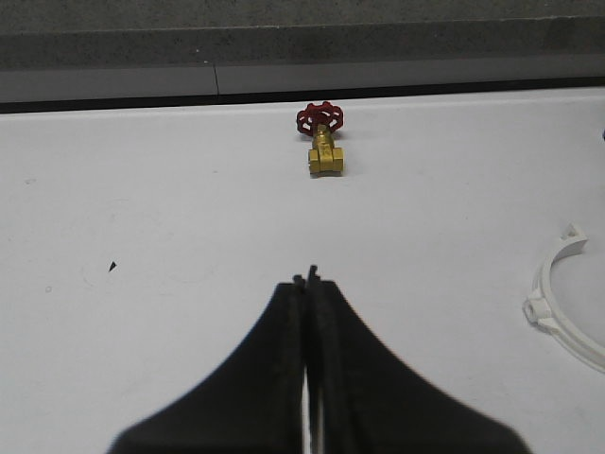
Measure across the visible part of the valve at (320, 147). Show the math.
Actual size ≈ 7.2 cm
Opposite edges: (319, 105), (321, 172)
Size in the image = √((321 − 319)² + (172 − 105)²) = 67 px
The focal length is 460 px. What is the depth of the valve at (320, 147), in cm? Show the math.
Depth = focal length × actual size ÷ size in the image = 460 × 7.2 ÷ 67 = 49.4 cm
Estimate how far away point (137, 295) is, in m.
0.382
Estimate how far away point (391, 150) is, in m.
0.502
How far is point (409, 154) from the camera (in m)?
0.497
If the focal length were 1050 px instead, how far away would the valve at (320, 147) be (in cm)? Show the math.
Depth = focal length × actual size ÷ size in the image = 1050 × 7.2 ÷ 67 = 112.8 cm
